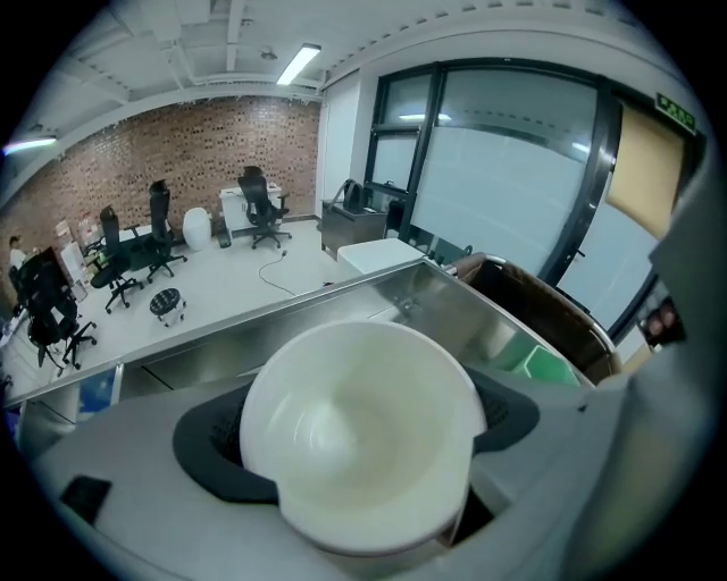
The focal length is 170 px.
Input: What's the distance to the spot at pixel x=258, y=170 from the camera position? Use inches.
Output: 68.2in
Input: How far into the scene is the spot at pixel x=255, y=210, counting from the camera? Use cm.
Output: 209.7cm
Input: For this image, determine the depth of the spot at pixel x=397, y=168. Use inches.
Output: 80.4in
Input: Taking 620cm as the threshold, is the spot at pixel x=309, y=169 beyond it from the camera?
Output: No
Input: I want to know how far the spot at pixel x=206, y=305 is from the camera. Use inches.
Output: 56.2in
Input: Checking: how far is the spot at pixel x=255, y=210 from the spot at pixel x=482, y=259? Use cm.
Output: 275.0cm
